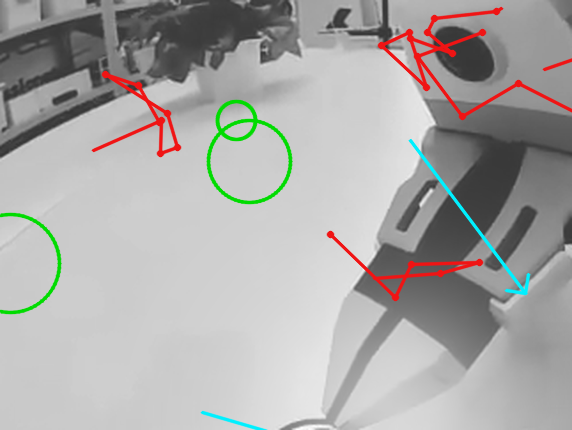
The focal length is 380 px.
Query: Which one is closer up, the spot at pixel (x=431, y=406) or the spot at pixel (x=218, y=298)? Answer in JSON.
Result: {"answer": "spot at pixel (x=431, y=406)"}
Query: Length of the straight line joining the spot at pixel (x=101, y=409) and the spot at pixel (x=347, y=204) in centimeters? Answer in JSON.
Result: {"answer_cm": 25.0}
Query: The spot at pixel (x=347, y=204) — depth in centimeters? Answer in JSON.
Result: {"answer_cm": 32.5}
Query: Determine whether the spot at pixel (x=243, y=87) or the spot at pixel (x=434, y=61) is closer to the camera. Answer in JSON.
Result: {"answer": "spot at pixel (x=434, y=61)"}
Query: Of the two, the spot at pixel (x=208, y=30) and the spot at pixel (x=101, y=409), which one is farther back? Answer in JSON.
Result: {"answer": "spot at pixel (x=208, y=30)"}
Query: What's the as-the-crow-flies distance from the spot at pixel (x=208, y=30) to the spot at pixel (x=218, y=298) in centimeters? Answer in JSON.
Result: {"answer_cm": 61.5}
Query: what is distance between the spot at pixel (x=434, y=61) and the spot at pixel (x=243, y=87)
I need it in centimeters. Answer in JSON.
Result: {"answer_cm": 71.1}
